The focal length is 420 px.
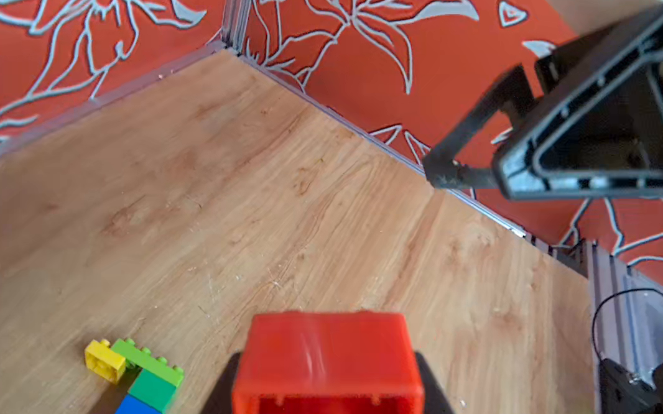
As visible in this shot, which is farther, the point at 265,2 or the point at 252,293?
the point at 265,2

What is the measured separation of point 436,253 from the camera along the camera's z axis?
59.6cm

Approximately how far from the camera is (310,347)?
0.083m

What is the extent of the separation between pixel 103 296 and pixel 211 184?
0.175m

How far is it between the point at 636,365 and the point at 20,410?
67.5cm

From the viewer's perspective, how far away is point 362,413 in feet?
0.260

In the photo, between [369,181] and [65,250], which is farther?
[369,181]

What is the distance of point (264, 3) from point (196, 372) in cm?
59.8

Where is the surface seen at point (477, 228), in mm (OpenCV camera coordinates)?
(223, 25, 656)

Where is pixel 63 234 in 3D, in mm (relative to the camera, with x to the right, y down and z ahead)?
(-278, 23, 441)

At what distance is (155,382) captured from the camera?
0.361 metres

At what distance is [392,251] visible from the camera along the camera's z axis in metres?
0.572

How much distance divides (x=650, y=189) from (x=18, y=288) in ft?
1.570

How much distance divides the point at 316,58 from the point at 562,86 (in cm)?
64.1

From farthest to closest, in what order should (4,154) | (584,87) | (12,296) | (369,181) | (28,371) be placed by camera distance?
(369,181) > (4,154) > (12,296) > (28,371) > (584,87)

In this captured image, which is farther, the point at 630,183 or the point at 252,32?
the point at 252,32

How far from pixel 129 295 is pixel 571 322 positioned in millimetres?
552

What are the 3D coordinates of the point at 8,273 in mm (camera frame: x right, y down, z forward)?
(-303, 55, 402)

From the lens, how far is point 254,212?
53.7 centimetres

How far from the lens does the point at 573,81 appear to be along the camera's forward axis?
160 mm

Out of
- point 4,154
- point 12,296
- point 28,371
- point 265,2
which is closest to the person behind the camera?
point 28,371

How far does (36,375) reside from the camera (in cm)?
36.5

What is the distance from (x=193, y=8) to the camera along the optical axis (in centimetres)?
67.3
